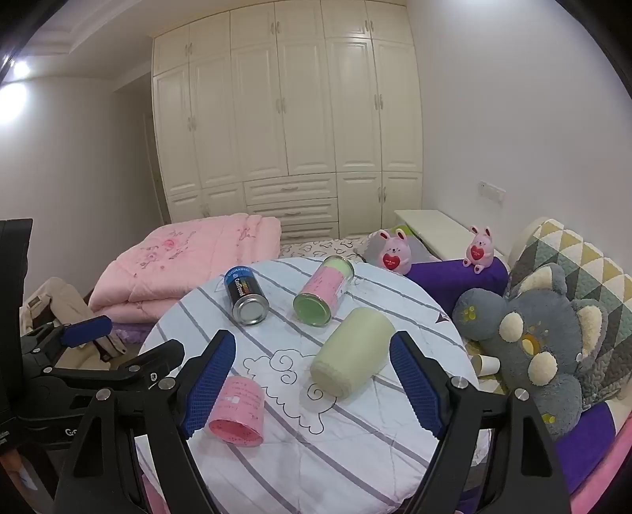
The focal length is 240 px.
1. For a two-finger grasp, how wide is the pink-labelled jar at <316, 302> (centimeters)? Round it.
6cm.
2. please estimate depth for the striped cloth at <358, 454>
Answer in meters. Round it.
0.20m.
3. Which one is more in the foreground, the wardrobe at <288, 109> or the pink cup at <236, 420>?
The pink cup.
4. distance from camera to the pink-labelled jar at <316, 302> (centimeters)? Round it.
37cm.
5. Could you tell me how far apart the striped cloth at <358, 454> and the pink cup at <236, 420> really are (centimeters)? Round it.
13cm.
